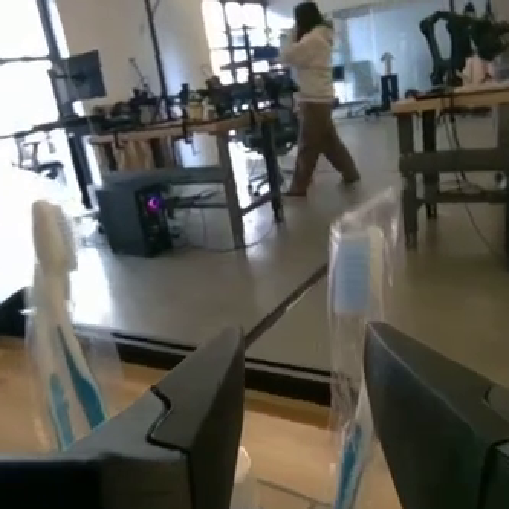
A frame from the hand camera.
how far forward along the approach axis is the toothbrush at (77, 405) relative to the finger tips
8.2 cm

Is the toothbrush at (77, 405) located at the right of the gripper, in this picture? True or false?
False

